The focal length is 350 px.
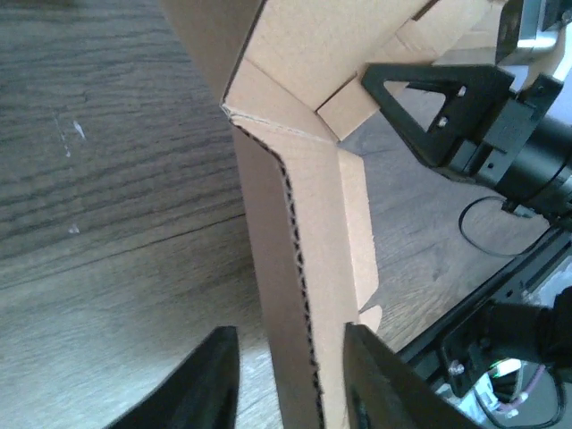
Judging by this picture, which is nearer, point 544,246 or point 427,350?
point 427,350

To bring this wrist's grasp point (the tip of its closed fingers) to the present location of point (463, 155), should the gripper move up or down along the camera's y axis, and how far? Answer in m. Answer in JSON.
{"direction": "up", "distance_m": 0.071}

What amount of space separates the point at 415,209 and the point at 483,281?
6.01 inches

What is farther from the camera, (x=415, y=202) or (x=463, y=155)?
(x=415, y=202)

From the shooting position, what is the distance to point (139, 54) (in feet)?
0.806

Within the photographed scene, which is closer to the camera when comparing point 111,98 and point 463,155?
point 463,155

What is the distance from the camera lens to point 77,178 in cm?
21.6

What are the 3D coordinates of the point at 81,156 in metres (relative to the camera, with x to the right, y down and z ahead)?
(-0.131, -0.038, 0.218)

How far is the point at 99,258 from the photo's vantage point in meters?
0.217

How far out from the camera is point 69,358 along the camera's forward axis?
0.202m

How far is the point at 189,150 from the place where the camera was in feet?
0.843

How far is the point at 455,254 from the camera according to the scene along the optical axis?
0.418m

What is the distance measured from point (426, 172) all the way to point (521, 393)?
31.0 cm

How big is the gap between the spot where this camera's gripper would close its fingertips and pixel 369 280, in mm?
195

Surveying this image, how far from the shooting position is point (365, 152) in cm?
35.5

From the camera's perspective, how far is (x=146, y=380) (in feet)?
0.730

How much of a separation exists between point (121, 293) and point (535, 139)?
0.271m

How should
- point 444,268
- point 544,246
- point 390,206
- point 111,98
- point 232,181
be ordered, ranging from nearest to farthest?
point 111,98
point 232,181
point 390,206
point 444,268
point 544,246

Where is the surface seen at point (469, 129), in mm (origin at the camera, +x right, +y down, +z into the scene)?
(110, -54, 213)

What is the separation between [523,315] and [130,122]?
42.3 cm

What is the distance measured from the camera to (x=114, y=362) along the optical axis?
21.4 cm

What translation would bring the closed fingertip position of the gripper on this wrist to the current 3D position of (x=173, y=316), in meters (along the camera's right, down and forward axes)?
(-0.079, 0.032, 0.141)

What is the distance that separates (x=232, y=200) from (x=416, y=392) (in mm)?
226

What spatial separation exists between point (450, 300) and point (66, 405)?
375 mm

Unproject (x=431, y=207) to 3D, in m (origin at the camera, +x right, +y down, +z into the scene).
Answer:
(0.163, -0.011, 0.403)

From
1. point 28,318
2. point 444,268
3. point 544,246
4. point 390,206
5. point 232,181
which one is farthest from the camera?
point 544,246

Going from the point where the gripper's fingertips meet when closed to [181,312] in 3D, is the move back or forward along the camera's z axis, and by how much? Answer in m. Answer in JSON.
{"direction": "forward", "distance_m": 0.145}
